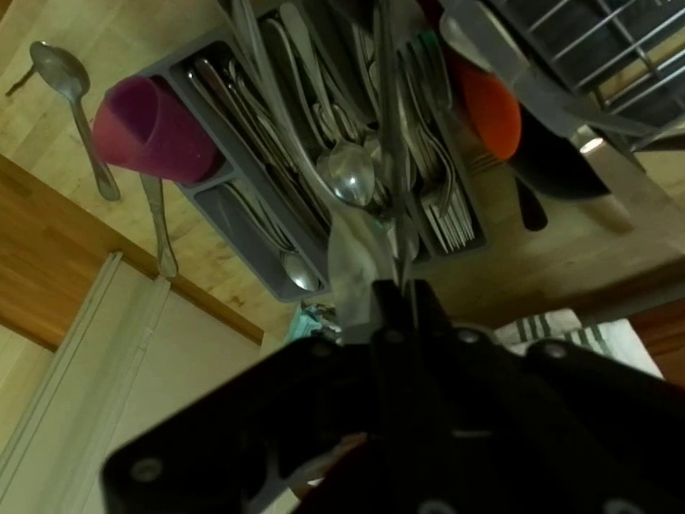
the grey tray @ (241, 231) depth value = 0.570 meters
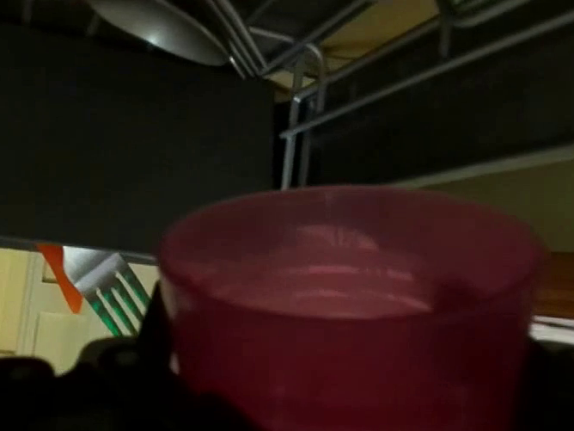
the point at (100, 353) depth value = 0.116 meters
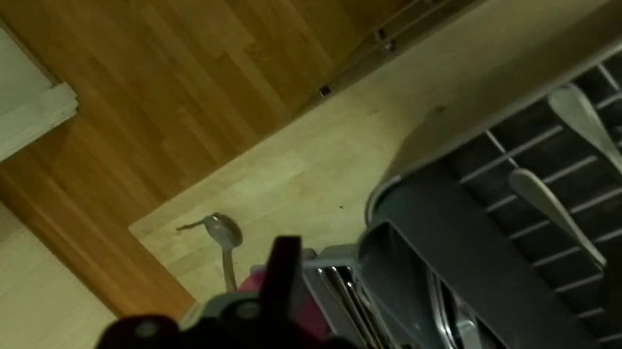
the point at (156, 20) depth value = 1.766 meters
